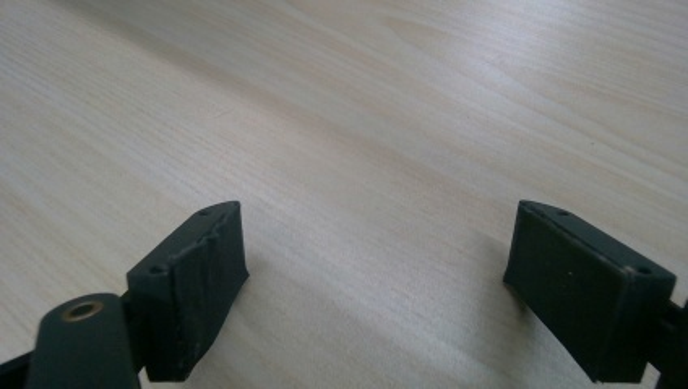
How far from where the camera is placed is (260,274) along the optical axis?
10.3 centimetres

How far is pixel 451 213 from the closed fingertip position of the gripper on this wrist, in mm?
26

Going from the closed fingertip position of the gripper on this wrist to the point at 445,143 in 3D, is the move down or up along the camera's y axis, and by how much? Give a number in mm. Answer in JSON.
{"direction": "up", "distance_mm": 25}

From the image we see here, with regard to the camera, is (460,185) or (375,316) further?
(460,185)

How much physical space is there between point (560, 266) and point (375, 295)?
4.8 cm

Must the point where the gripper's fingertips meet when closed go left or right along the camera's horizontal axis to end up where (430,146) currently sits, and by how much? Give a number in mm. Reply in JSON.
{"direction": "right", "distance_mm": 22}

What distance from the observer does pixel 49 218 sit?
0.112 meters

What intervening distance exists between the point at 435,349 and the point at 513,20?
0.148 meters

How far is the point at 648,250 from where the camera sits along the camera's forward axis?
10.7 cm

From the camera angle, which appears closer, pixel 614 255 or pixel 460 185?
pixel 614 255

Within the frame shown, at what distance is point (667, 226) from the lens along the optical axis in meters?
0.110

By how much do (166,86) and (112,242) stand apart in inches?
2.62

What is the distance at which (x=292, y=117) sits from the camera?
13.2 cm

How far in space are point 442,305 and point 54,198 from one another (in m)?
0.128

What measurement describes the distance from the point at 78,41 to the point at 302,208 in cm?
13.3

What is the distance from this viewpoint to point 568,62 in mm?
147

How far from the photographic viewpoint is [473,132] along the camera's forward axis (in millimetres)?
129

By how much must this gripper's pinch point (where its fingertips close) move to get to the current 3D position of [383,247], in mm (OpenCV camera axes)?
(3, 9, -5)

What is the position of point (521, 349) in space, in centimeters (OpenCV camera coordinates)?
(4.7, 4.1, 9.3)

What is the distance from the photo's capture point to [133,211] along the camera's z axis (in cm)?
11.3

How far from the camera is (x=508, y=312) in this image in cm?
9.8

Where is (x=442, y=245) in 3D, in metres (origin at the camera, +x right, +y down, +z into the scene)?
(0.030, 0.016, 0.107)

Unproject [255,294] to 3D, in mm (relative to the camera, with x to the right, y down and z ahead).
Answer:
(-25, 28, 100)

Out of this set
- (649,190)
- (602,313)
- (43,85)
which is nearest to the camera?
(602,313)

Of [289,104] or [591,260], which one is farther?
[289,104]

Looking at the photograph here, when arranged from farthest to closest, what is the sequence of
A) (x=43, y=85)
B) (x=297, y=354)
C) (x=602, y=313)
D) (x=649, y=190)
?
(x=43, y=85) > (x=649, y=190) > (x=297, y=354) > (x=602, y=313)

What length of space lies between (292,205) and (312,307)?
33 mm
